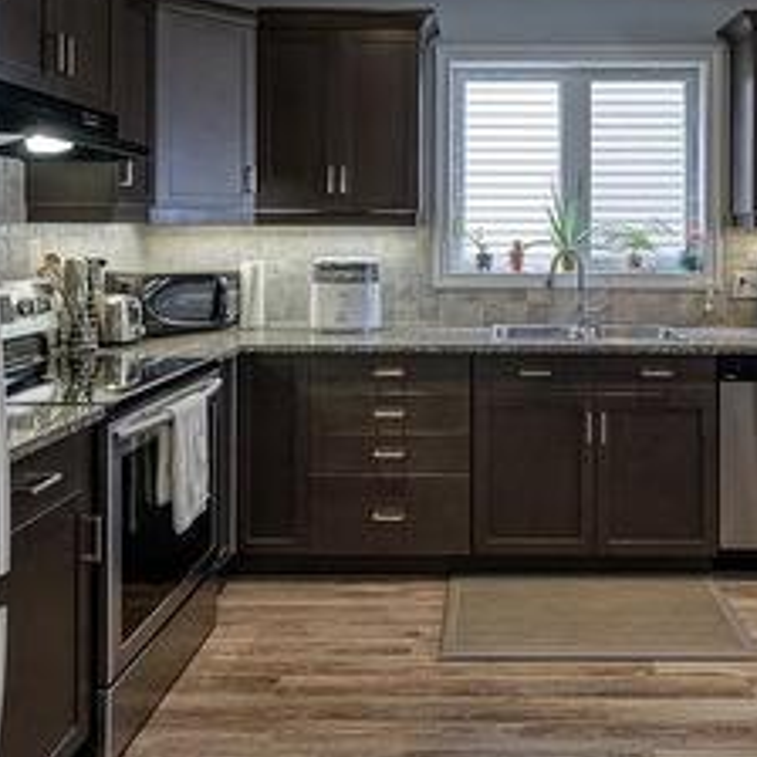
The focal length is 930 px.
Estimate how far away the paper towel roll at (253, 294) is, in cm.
441.0
